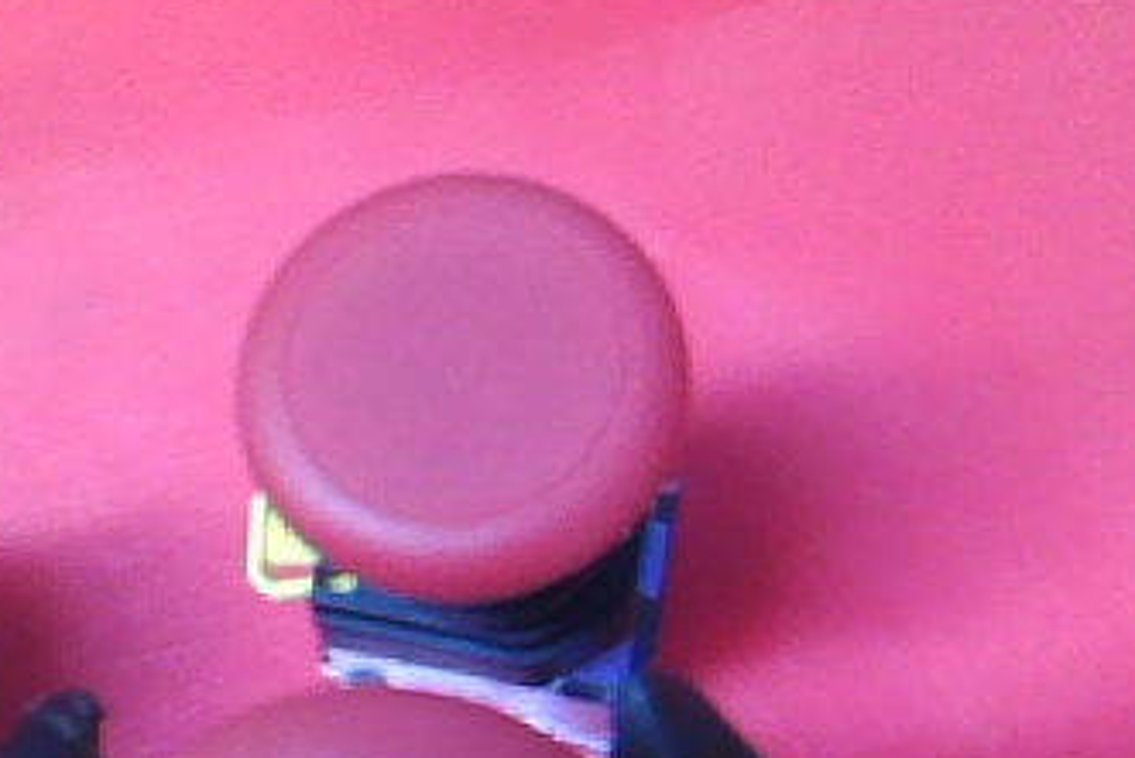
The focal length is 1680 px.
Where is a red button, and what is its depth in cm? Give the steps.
Position in the image: (464, 375)
Endpoints: (313, 234), (619, 540)
Apparent size = √((619 − 313)² + (540 − 234)²) = 433 px
Real size ≈ 3.8 cm
Distance = focal length × real size / apparent size = 1680 × 3.8 / 433 = 14.7 cm
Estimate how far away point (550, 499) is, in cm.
13.7
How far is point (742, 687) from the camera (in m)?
0.203
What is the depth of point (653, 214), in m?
0.231
